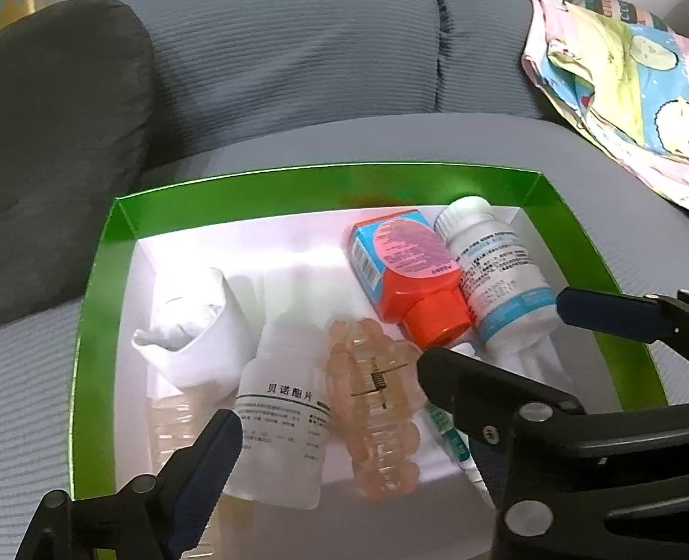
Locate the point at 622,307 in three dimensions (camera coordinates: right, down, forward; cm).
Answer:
(11.5, 0.8, 11.0)

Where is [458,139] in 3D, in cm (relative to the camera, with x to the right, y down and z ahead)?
(12.5, -16.1, 35.3)

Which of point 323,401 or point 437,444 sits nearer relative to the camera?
point 323,401

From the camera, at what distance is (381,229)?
19.9cm

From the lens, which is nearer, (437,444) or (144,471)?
(144,471)

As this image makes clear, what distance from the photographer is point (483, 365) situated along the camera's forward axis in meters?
0.083

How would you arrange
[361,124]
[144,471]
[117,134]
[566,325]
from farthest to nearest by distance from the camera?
[361,124] > [566,325] > [117,134] > [144,471]

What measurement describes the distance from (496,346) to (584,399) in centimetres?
8.2

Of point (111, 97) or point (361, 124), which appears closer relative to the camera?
point (111, 97)

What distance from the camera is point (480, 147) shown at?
349 mm

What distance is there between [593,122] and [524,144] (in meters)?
0.212

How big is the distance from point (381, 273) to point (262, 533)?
149 mm

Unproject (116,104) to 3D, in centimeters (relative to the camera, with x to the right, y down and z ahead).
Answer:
(-13.1, -10.6, 15.1)

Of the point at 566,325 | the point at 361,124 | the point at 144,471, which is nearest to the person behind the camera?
the point at 144,471

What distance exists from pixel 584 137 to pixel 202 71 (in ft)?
1.863

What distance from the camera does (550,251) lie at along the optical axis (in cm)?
20.4

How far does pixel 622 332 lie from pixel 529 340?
0.228ft

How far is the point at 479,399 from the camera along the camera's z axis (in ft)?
0.251

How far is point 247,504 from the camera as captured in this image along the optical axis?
140mm

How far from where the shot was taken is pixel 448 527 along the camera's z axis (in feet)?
0.452

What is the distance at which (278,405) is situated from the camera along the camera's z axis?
0.131m

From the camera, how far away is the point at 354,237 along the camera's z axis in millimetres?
201

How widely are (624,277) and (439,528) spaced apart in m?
0.288
